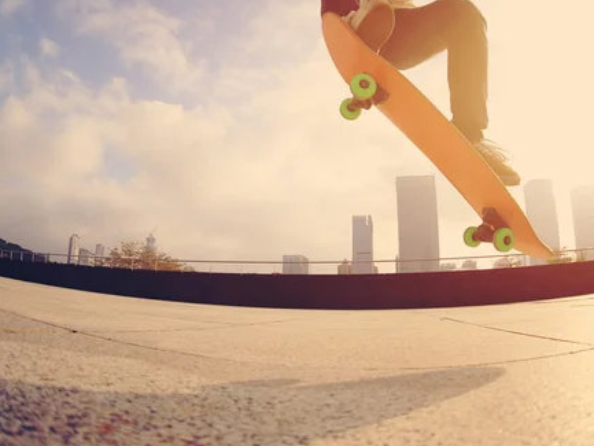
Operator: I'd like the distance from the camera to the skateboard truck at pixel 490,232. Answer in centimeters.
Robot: 118.5 cm
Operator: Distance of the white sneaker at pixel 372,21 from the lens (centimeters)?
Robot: 110.1 cm
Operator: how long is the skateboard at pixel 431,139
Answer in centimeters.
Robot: 82.3 cm
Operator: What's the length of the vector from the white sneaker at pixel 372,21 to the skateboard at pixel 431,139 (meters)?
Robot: 0.337 m
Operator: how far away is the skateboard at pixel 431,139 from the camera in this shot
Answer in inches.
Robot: 47.5 in
